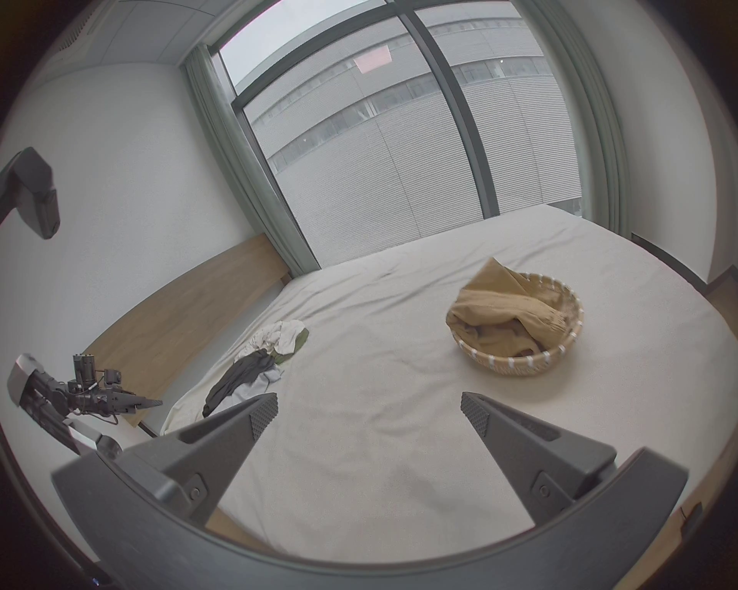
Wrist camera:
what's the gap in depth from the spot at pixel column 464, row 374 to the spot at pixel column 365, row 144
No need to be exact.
32 inches

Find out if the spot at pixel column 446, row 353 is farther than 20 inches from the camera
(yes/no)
no

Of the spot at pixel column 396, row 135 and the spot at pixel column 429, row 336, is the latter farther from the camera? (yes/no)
no

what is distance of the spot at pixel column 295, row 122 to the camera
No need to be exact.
45 inches

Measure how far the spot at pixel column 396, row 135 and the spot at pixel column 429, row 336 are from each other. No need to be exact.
51 inches

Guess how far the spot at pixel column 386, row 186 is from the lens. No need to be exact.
50 inches

